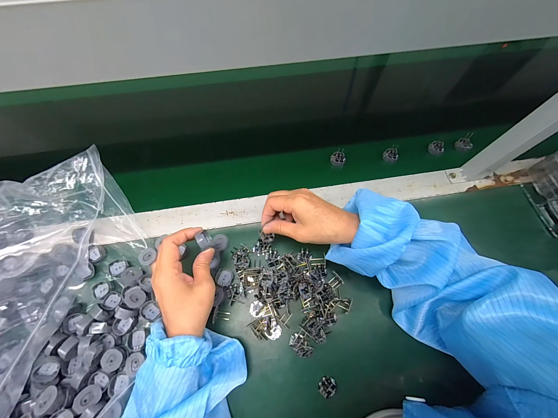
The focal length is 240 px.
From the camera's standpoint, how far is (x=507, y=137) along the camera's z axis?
0.35m

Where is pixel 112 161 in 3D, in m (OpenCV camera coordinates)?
(-0.548, -0.156, 0.779)

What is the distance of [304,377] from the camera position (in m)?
0.32

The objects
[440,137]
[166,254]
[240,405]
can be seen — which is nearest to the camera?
[166,254]

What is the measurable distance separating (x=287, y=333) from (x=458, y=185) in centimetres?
39.9

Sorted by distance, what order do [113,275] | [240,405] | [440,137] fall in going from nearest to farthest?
[240,405] < [113,275] < [440,137]

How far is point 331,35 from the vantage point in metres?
0.53

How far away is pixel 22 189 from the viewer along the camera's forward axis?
335 millimetres

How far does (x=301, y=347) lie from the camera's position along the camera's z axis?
0.33 meters

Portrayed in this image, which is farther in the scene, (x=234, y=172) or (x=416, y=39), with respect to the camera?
(x=234, y=172)

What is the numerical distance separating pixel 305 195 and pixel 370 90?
635mm

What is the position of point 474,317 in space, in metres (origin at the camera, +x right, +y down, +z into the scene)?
(0.217, 0.120, 0.262)

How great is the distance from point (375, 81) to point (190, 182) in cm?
75.2

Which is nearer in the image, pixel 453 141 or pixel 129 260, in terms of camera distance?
pixel 129 260

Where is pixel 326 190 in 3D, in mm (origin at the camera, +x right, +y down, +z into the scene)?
(87, -34, 436)

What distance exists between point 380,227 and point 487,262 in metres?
0.14

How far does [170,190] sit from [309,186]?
0.54 meters

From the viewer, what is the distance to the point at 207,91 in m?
0.88

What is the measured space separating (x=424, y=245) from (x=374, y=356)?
7.00 inches

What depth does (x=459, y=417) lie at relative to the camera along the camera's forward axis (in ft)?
0.79

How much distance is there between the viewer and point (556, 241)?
0.40 metres

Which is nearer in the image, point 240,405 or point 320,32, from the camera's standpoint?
point 240,405

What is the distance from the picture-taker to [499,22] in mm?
358
